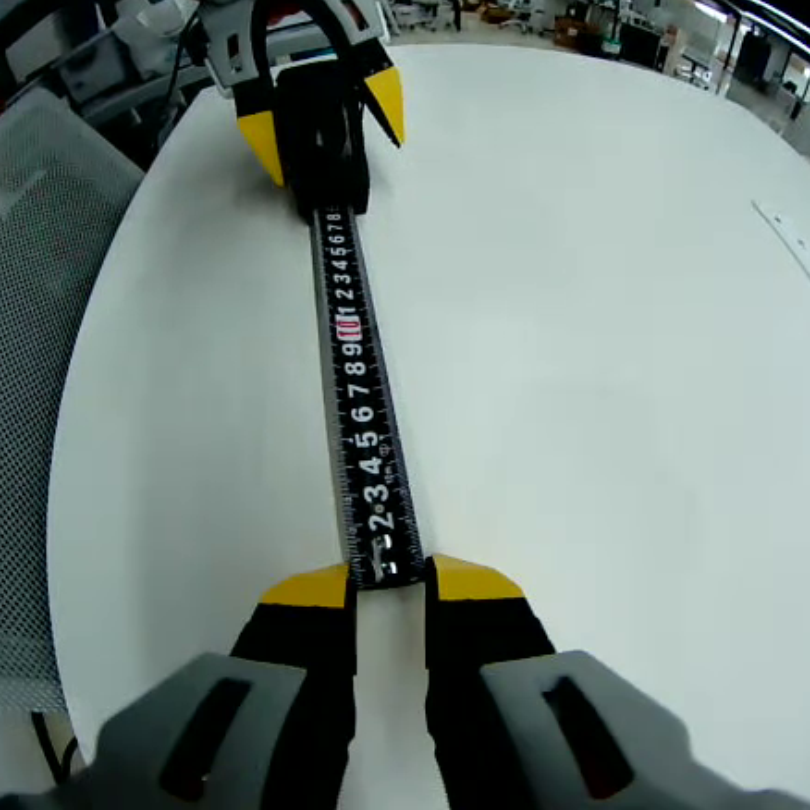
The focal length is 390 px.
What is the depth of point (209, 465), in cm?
14.7
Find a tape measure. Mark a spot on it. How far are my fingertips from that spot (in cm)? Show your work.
Where the fingertips would meet: pixel (407, 558), depth: about 12.5 cm
Tape measure: pixel (385, 559), depth: about 11.6 cm
Forward = object depth - fingertip depth = 11.6 - 12.5 = -0.9 cm
Right of the fingertips: about -0.7 cm
Down from the fingertips: about -0.4 cm
Total distance = sqrt(forward^2 + right^2 + down^2) = sqrt((-0.9)^2 + (-0.7)^2 + (-0.4)^2) = 1.2 cm
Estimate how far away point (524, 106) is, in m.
0.294
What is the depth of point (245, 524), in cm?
13.5
